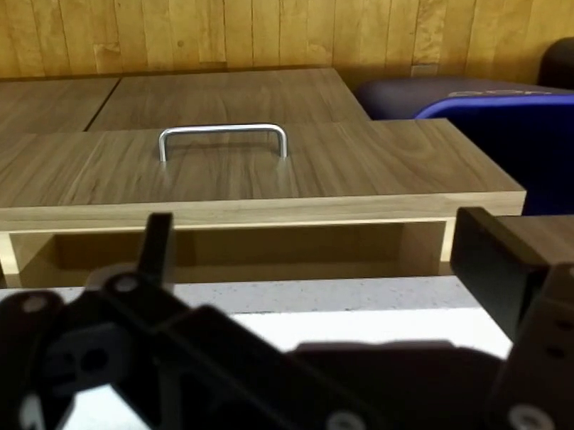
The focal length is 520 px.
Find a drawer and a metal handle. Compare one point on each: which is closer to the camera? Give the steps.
Drawer: pixel (276, 95), depth ≈ 90.5 cm
Metal handle: pixel (248, 127), depth ≈ 43.4 cm
Compare the depths: 43.4 < 90.5
Answer: metal handle
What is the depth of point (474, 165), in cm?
41.0
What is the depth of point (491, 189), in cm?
37.9
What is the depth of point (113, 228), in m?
0.396
